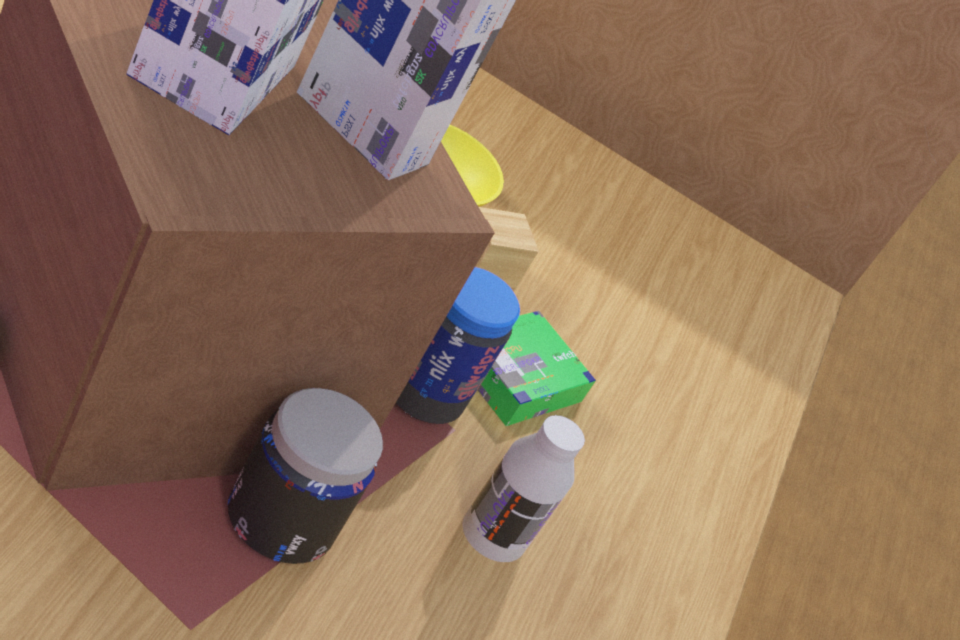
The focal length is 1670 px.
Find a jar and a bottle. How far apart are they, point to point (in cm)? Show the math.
Jar: at (305, 476), depth ≈ 102.3 cm
Bottle: at (524, 491), depth ≈ 111.6 cm
Gap across the image ≈ 13.8 cm
Depth gap = 111.6 − 102.3 = 9.3 cm
Straight-line distance = √(gap across the image² + depth gap²) = √(13.8² + 9.3²) = 16.6 cm
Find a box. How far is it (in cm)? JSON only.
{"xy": [534, 373], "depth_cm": 127.6}
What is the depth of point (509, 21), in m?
1.629
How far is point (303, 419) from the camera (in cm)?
103.8
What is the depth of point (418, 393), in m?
1.204
